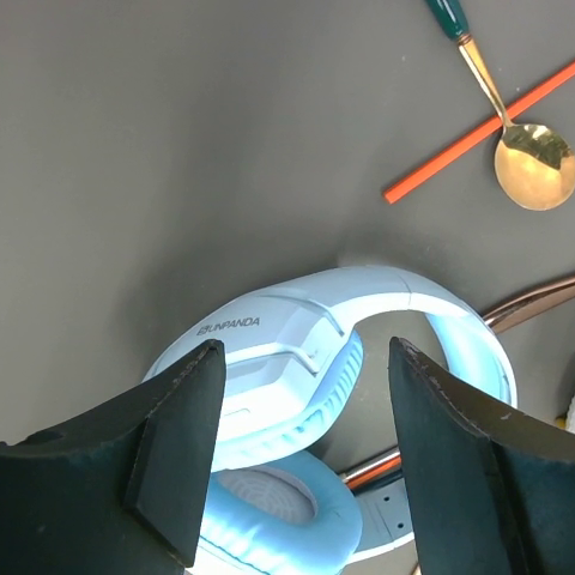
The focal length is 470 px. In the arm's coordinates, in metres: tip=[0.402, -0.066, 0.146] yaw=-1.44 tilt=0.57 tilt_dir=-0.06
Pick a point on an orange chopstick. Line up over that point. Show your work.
Orange chopstick: at (395, 192)
Where the gripper would land: (280, 254)
Offset right in the picture ~ 0.064 m
Offset up in the picture ~ 0.035 m
Picture right, in the arm's axes = (cos(yaw), sin(yaw)) = (cos(-1.44), sin(-1.44)) = (0.130, -0.991)
Picture up, in the arm's axes = (-sin(yaw), cos(yaw)) = (0.991, 0.130)
Move = offset right * picture right + offset up * picture up = 0.064 * (0.130, -0.991) + 0.035 * (0.991, 0.130) = (0.043, -0.059) m
Goal = tip + move = (0.402, -0.066) + (0.043, -0.059) = (0.445, -0.125) m
Distance to move = sqrt(0.043**2 + (-0.059)**2) = 0.073 m
Already lined up (within 0.02 m)? 0.073 >= 0.02, so no
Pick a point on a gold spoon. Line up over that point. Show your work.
Gold spoon: at (537, 164)
Where the gripper would land: (280, 254)
Offset right in the picture ~ 0.131 m
Offset up in the picture ~ 0.051 m
Picture right, in the arm's axes = (cos(yaw), sin(yaw)) = (cos(-1.44), sin(-1.44)) = (0.130, -0.991)
Picture up, in the arm's axes = (-sin(yaw), cos(yaw)) = (0.991, 0.130)
Move = offset right * picture right + offset up * picture up = 0.131 * (0.130, -0.991) + 0.051 * (0.991, 0.130) = (0.068, -0.123) m
Goal = tip + move = (0.402, -0.066) + (0.068, -0.123) = (0.470, -0.189) m
Distance to move = sqrt(0.068**2 + (-0.123)**2) = 0.141 m
Already lined up (within 0.02 m)? 0.141 >= 0.02, so no
